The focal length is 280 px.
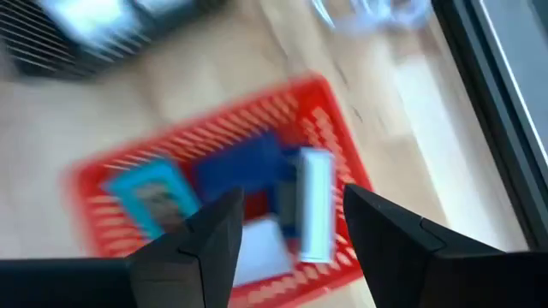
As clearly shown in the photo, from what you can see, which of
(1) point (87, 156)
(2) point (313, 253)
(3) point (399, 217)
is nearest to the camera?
(3) point (399, 217)

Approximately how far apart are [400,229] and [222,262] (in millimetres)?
47

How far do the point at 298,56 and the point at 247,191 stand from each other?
111mm

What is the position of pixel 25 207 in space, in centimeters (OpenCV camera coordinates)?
(-17.8, 4.1, 19.9)

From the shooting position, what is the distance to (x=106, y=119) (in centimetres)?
20.5

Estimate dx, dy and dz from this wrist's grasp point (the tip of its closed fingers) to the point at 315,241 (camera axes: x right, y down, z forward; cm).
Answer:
(1.4, 3.4, 5.1)

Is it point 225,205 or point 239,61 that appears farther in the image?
point 239,61

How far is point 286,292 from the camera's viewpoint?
0.565ft

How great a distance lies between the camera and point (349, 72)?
0.21m

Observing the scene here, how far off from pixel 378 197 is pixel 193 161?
0.12m

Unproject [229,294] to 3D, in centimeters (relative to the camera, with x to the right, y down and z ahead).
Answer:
(-1.3, 4.4, 8.4)

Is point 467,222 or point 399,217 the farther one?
point 467,222

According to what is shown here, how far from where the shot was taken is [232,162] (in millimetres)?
178

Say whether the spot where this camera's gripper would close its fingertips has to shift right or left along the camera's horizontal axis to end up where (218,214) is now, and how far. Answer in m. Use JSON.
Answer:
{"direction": "left", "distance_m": 0.026}

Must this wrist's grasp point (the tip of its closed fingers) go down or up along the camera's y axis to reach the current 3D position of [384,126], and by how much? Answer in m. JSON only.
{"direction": "up", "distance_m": 0.038}

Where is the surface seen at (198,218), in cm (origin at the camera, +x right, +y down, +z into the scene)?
(-2.0, 1.8, 7.6)

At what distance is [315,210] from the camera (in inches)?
6.37

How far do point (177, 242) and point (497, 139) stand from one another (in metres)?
0.24

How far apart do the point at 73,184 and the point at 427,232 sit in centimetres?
16.5

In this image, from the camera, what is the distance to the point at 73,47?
17.2 cm

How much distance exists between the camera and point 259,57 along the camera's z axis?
213mm

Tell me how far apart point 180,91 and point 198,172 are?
6.8 centimetres

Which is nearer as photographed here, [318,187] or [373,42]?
[318,187]

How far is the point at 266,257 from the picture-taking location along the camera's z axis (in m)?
0.18

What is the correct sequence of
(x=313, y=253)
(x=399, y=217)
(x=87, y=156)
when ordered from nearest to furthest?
1. (x=399, y=217)
2. (x=313, y=253)
3. (x=87, y=156)

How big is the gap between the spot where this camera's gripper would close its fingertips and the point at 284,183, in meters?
0.07

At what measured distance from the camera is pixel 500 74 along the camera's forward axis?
0.21 metres
